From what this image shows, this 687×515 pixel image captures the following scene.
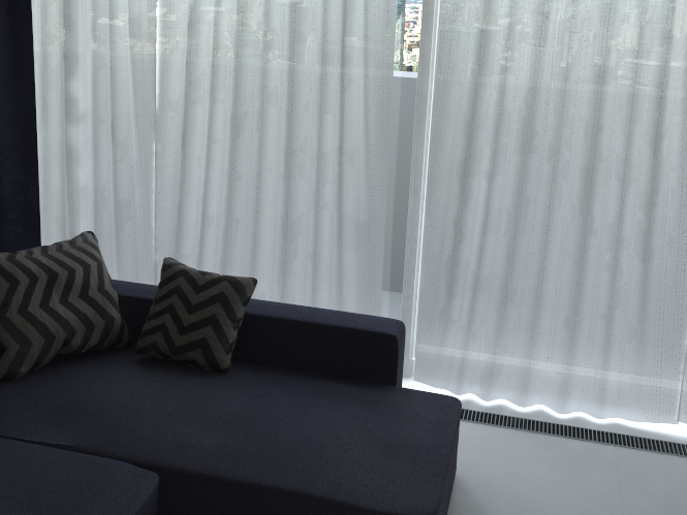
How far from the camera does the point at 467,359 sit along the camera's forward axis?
13.5ft

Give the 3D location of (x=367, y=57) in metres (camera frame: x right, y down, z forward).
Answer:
(0.10, -0.86, 3.87)

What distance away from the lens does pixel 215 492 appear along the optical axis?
9.50 feet

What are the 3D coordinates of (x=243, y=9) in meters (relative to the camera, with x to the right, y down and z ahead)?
(-0.44, -1.09, 3.91)

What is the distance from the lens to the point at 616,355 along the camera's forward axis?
3.99 meters

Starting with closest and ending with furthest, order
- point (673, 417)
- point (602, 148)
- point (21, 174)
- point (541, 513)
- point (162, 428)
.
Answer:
point (162, 428) < point (541, 513) < point (602, 148) < point (673, 417) < point (21, 174)

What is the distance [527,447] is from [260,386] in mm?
1144

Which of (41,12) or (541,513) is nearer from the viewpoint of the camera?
(541,513)

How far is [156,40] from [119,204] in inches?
31.6

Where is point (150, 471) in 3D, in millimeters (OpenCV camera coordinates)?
(-604, 663, 2904)

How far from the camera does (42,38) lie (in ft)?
13.8

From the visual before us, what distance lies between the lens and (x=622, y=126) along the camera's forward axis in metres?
3.71

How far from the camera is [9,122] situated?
169 inches

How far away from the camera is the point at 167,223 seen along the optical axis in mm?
4354

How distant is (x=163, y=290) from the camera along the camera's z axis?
3.61m

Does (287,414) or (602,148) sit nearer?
(287,414)

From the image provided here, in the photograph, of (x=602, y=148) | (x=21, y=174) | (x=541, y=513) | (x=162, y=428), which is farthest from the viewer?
(x=21, y=174)

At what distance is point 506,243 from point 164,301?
4.77ft

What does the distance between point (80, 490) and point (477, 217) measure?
2.02 metres

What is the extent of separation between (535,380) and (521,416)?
17 cm

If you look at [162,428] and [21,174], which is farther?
[21,174]

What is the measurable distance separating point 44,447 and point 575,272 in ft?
7.22

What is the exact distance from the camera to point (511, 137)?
12.6 ft
